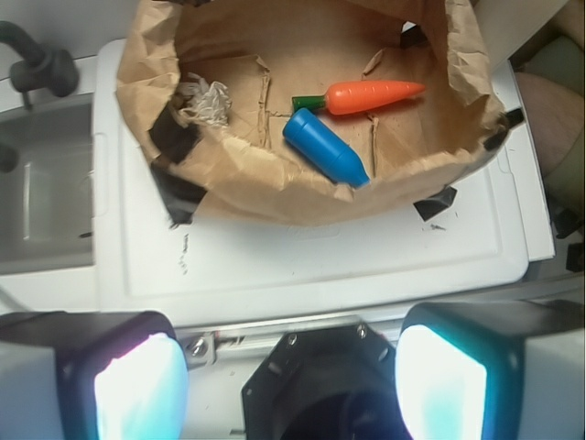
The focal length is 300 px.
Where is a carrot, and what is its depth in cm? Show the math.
Position in the image: (374, 94)
Opposite edges: (293, 102), (422, 91)
Size in the image = sqrt((422 - 293)^2 + (102 - 91)^2) = 129 px
Real size: about 12.3 cm
Distance from the camera = focal length * real size / size in the image = 300 * 12.3 / 129 = 28.6 cm
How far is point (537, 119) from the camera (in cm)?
37.4
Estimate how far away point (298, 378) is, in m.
0.236
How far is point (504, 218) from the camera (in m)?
0.280
